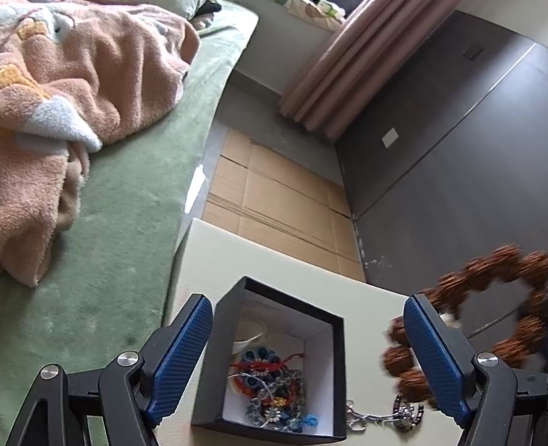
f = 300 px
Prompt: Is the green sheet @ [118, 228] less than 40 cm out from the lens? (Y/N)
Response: Y.

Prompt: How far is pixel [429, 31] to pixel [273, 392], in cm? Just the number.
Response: 171.4

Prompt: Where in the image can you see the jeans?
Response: No jeans in view.

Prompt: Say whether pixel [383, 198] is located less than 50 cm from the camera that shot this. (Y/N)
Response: N.

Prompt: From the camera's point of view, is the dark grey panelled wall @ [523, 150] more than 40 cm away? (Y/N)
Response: Y.

